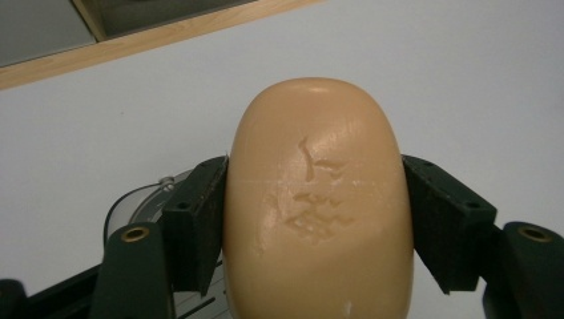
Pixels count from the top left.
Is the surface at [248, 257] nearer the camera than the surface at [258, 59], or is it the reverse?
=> The surface at [248, 257]
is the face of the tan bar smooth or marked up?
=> It's mostly smooth but has some worn indented marks in it.
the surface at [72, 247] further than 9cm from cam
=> Yes
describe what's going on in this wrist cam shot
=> A tan, rounded bar with worn markings on its face sits between two dark gripper fingers. Behind it is a plain pale surface with a wooden edge at the upper left. Part of a clear or metallic round item shows behind the left finger.
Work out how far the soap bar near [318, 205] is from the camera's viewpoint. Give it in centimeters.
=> About 7.1cm
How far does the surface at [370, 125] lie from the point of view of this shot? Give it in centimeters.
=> About 8.3cm
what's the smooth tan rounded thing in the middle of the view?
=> looks like a bar of soap
